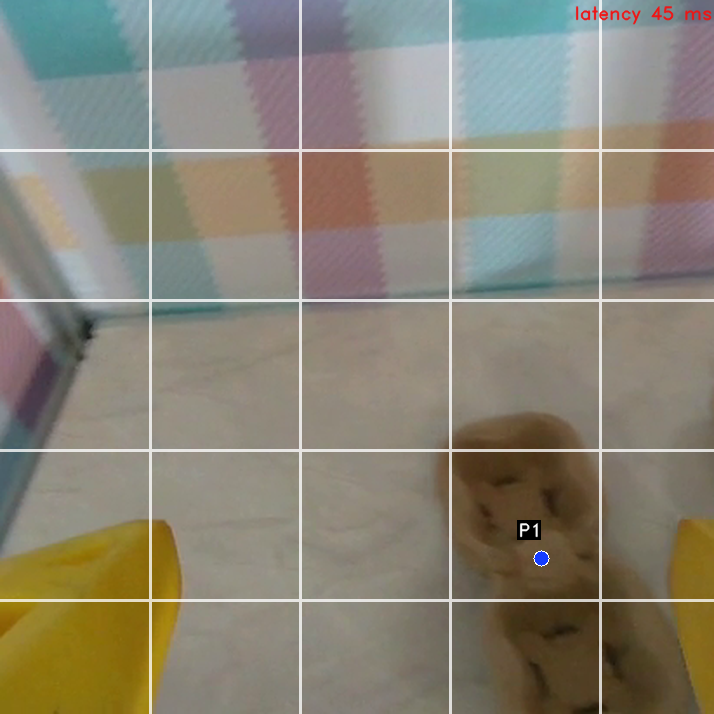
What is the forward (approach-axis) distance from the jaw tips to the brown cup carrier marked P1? 24.2 centimetres
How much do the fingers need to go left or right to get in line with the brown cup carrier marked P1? right by 7.7 centimetres
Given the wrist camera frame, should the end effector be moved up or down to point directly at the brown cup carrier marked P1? down
